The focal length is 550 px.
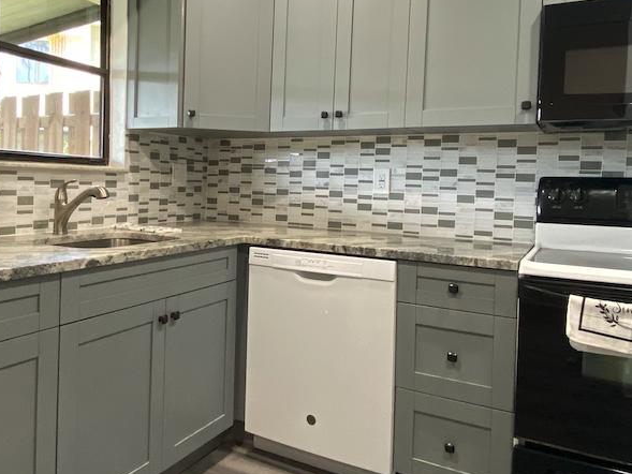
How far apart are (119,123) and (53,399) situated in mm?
1586

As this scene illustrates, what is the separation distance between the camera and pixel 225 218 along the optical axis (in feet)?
10.6

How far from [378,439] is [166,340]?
0.90 m

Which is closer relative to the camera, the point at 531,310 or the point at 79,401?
the point at 79,401

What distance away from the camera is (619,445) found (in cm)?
192

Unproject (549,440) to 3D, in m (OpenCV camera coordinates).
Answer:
(0.73, 0.65, 2.00)

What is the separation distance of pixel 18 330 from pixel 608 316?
5.58 feet

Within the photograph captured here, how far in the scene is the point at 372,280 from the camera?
2198mm

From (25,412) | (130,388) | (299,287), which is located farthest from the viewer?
(299,287)

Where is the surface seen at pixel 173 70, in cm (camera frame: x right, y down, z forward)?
(-70, -81, 252)

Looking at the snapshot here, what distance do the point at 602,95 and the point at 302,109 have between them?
48.0 inches

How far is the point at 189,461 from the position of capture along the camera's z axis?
2329 millimetres

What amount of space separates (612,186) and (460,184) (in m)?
0.59

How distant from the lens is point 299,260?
7.54 ft

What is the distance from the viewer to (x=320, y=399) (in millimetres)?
2332

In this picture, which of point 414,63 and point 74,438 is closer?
point 74,438

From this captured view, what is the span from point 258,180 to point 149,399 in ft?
4.96

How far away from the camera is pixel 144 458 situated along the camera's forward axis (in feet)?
6.38

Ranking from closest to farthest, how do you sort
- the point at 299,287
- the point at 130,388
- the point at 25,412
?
the point at 25,412 → the point at 130,388 → the point at 299,287

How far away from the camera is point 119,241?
2416 millimetres

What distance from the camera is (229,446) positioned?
257cm

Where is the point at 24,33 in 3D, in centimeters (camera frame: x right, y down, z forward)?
(-132, -92, 223)

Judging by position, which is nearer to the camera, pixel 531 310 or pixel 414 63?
pixel 531 310
